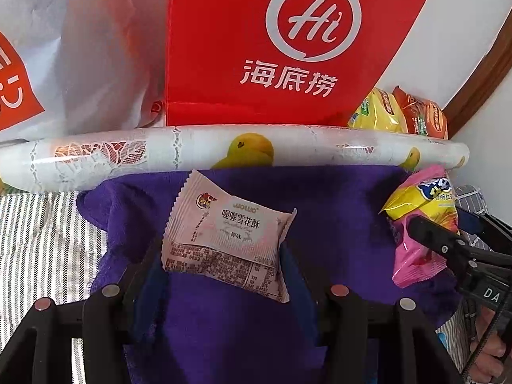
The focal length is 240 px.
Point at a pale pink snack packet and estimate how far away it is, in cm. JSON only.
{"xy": [225, 237], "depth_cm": 11.1}
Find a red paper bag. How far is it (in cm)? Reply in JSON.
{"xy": [293, 7], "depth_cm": 14.0}
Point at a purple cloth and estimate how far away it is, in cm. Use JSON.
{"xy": [225, 352], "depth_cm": 15.1}
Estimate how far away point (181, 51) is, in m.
0.169
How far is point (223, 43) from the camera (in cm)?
16.7
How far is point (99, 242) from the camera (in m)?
0.184
